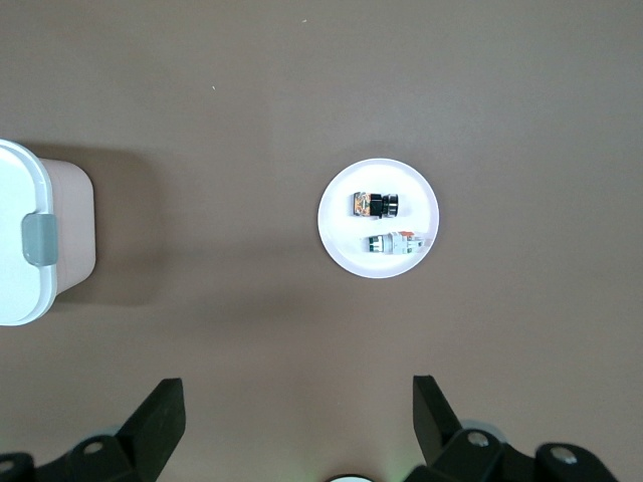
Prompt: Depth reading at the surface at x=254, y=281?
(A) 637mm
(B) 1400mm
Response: (A)

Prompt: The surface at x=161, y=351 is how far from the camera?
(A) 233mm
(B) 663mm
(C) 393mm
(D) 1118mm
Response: (B)

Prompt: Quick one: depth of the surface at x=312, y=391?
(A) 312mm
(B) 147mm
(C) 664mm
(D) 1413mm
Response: (C)

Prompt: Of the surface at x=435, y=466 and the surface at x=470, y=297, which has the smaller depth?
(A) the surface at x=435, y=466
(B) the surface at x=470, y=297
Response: (A)

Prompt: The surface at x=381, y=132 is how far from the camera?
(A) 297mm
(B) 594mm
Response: (B)

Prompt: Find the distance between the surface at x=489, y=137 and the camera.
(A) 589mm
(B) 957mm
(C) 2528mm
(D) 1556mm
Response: (A)

